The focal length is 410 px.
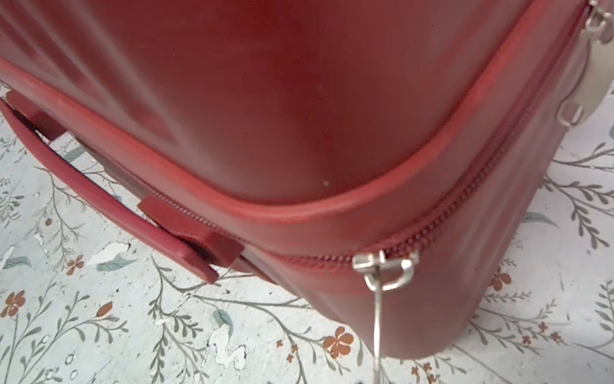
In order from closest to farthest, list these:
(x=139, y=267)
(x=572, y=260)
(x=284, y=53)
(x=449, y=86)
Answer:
(x=284, y=53) < (x=449, y=86) < (x=572, y=260) < (x=139, y=267)

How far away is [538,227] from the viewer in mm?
205

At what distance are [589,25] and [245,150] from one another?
129 mm

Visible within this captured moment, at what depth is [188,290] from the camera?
0.905 feet

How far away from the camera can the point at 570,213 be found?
0.202m

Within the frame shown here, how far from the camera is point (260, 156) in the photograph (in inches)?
2.84

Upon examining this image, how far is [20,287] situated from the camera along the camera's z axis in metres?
0.338

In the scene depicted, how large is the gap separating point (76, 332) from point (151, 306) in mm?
53

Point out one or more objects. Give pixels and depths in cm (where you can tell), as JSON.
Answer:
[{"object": "small silver slider", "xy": [384, 265], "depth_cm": 9.6}, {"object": "thin dark red zipper track", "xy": [492, 157]}]

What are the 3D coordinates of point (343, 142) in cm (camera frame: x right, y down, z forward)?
(0.7, -0.8, 6.9)

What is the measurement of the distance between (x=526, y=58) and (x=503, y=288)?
0.135m

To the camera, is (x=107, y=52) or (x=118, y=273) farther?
(x=118, y=273)

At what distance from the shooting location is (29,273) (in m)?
0.342

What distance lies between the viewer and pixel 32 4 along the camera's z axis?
7.5cm

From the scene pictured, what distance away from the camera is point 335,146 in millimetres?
69

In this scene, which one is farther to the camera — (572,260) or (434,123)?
(572,260)

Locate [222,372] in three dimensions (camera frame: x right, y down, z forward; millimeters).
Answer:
(-42, 90, 235)

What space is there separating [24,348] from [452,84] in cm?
32.6
